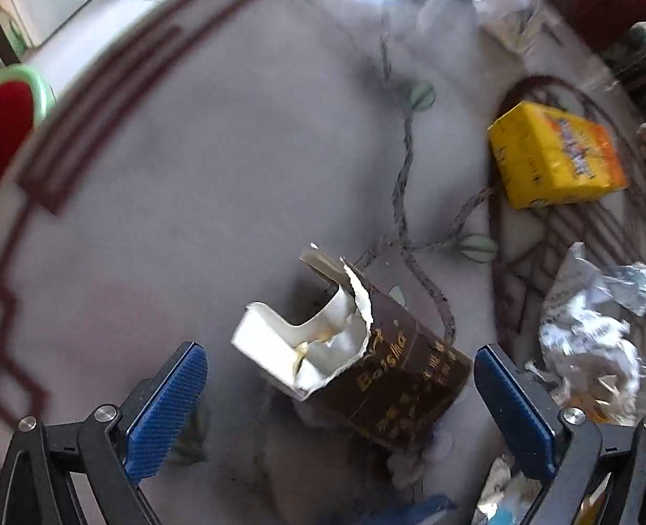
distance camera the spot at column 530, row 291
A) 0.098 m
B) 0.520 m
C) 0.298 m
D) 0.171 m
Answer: D
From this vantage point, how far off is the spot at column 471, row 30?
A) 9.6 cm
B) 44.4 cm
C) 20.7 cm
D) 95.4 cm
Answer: C
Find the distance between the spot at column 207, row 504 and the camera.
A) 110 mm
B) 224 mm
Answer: A
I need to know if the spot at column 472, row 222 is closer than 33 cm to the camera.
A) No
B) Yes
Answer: B
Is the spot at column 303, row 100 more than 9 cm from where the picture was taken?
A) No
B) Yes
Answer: B
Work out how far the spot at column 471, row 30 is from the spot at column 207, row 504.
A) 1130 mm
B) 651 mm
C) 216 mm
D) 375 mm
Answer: D
